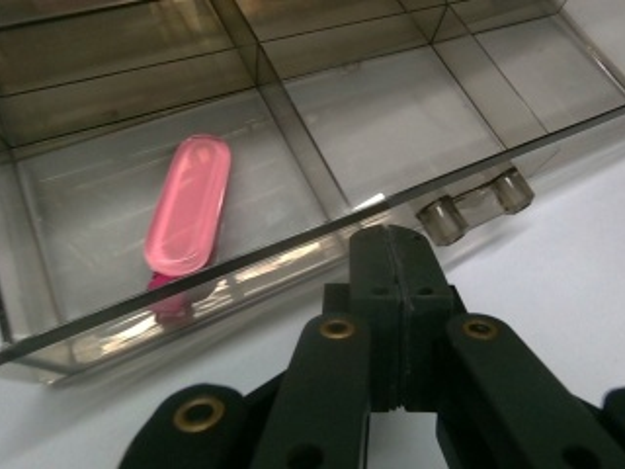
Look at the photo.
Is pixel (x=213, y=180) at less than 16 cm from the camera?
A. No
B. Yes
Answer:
B.
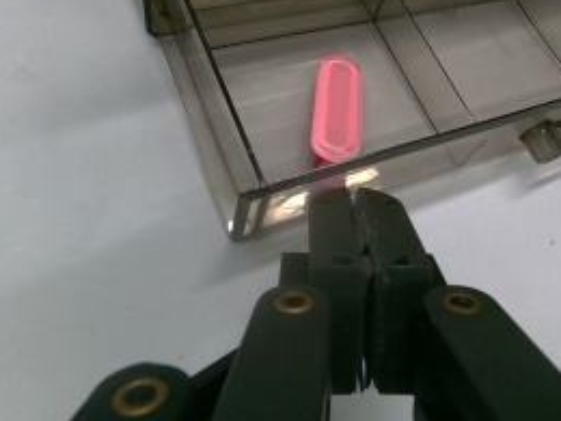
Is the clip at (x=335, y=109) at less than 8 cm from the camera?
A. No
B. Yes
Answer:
A.
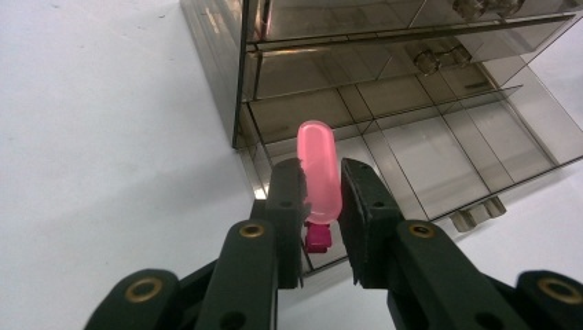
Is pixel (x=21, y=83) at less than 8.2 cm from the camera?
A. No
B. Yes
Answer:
A.
